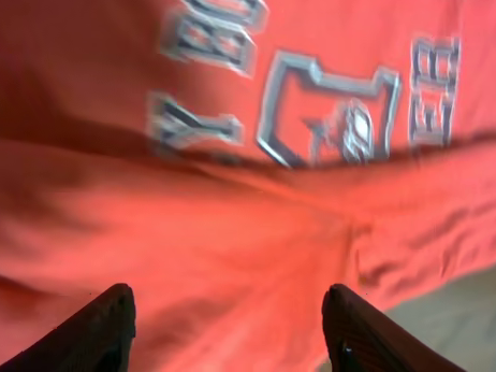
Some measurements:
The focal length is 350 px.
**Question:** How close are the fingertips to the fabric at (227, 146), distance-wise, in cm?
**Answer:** 9.5 centimeters from the fingertips.

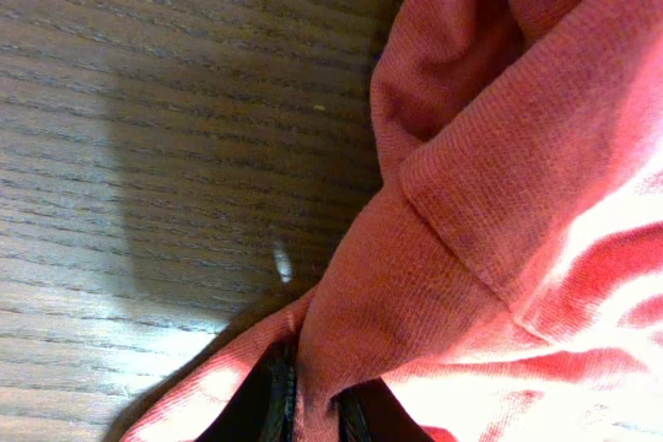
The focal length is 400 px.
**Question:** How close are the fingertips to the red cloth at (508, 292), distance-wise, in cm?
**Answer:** 4.8 centimeters from the fingertips.

